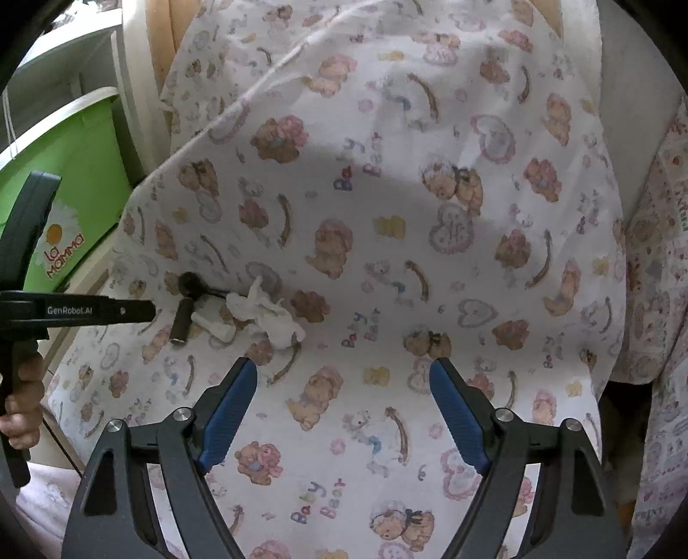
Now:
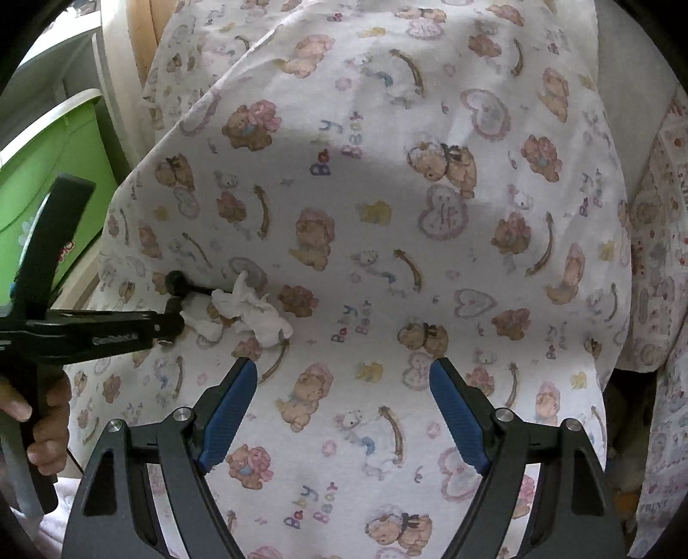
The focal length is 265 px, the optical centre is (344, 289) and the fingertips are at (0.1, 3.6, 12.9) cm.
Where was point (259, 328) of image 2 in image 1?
[272, 331]
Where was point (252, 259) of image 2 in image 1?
[269, 264]
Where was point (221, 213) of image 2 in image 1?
[243, 220]
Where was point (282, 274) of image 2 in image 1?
[297, 281]
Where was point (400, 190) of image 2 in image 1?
[414, 206]
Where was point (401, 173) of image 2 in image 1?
[416, 191]
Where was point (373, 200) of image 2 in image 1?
[389, 214]
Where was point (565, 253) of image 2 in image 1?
[562, 267]
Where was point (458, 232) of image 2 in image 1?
[465, 247]
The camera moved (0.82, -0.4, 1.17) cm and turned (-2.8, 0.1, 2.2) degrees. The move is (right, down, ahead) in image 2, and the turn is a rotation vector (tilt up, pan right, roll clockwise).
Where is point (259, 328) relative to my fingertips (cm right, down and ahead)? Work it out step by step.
Same point in image 1: (272, 331)
Lens distortion: too large to triangulate
Depth ≈ 18.4 cm
Right of the camera ≈ -6.2 cm
Down from the camera ≈ 2.8 cm
Offset = (right, down, depth) - fingertips = (-6.2, 2.8, 18.4) - (0.1, 3.6, 12.9) = (-6.3, -0.8, 5.5) cm
Between the fingers? no
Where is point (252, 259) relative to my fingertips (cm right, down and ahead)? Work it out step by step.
Same point in image 1: (269, 264)
Lens distortion: too large to triangulate
Depth ≈ 18.5 cm
Right of the camera ≈ -6.7 cm
Down from the camera ≈ -2.2 cm
Offset = (right, down, depth) - fingertips = (-6.7, -2.2, 18.5) - (0.1, 3.6, 12.9) = (-6.8, -5.8, 5.6) cm
Between the fingers? no
